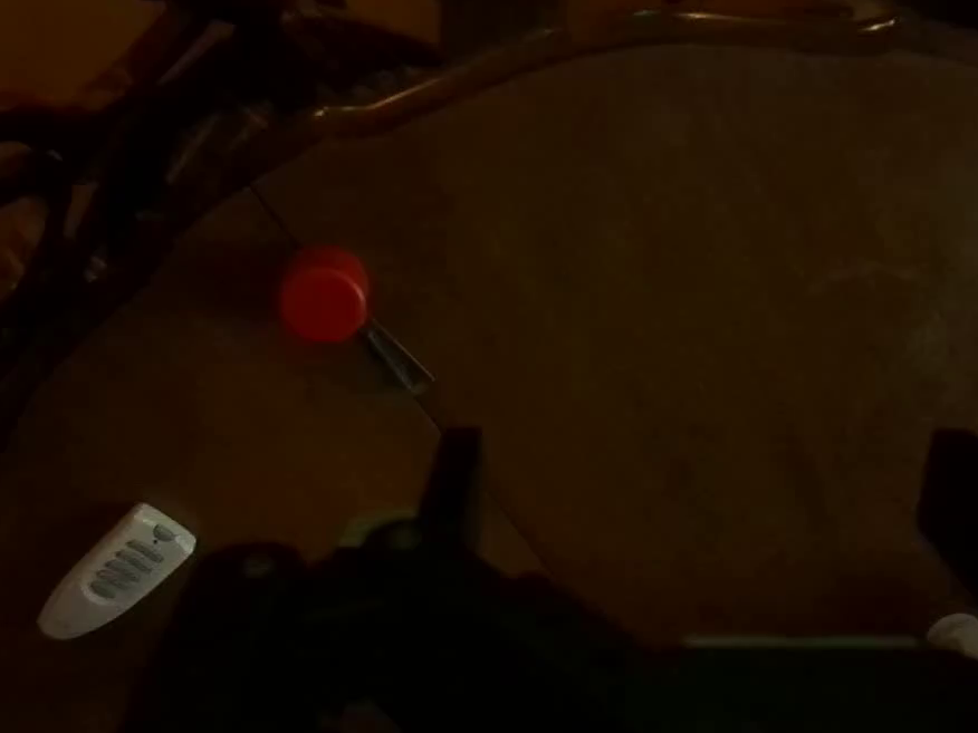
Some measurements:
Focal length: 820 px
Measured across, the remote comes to 4.9 centimeters.
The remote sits 57.0 centimeters from the camera.
